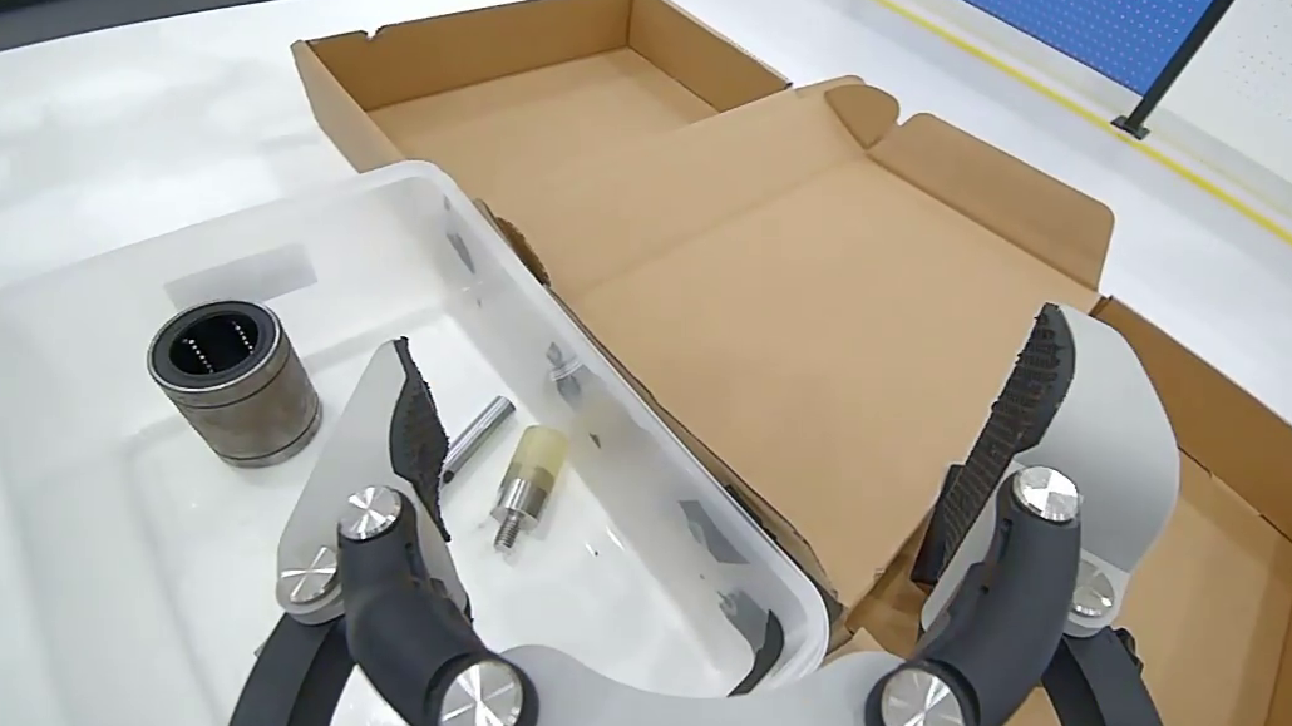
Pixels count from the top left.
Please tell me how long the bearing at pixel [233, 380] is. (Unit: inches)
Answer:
I'd guess 3 inches.
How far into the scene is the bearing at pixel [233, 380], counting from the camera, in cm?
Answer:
Looks like 26 centimetres.
